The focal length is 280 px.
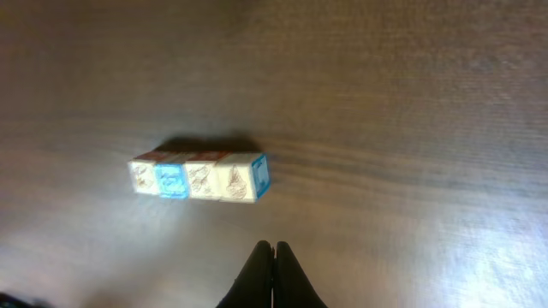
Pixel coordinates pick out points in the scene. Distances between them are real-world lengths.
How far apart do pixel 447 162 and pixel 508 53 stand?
0.230 ft

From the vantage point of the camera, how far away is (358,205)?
21.3 cm

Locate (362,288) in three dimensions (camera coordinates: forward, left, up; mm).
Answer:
(235, -78, -116)

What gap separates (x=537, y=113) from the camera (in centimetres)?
15.7

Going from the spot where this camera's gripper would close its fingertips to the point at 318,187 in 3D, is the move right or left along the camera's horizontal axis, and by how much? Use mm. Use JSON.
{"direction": "right", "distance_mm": 37}

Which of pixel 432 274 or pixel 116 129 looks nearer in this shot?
pixel 432 274

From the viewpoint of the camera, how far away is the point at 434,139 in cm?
18.0

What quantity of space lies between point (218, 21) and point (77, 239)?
35.7 centimetres

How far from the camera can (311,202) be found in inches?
8.95

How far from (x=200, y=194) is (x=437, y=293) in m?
0.201

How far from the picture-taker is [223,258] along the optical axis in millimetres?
285

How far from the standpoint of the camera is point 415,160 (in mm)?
188

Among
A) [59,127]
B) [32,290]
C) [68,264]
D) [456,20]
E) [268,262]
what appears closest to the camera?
[268,262]

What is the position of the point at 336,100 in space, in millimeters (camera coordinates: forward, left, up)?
(195, -46, 37)

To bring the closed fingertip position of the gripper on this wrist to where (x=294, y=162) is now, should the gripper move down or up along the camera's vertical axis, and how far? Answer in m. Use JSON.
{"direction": "up", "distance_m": 0.028}

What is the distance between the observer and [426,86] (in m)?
0.173

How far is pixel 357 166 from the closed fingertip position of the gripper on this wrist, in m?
0.129

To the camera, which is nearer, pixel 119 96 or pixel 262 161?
pixel 262 161

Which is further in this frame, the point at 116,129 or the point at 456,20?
the point at 116,129

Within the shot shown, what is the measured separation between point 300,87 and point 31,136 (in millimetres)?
350

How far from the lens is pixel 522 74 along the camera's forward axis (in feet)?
0.506

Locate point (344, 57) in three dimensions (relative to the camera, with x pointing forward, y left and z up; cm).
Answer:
(18.5, -4.9, 6.4)

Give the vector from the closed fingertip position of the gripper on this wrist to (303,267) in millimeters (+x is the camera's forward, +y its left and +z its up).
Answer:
(156, -29, -69)

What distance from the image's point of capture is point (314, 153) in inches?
8.39

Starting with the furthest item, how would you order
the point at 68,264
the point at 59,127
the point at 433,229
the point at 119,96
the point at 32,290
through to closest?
the point at 32,290 → the point at 68,264 → the point at 59,127 → the point at 119,96 → the point at 433,229

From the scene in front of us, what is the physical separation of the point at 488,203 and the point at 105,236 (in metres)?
0.398

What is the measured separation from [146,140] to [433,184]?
25.0 centimetres
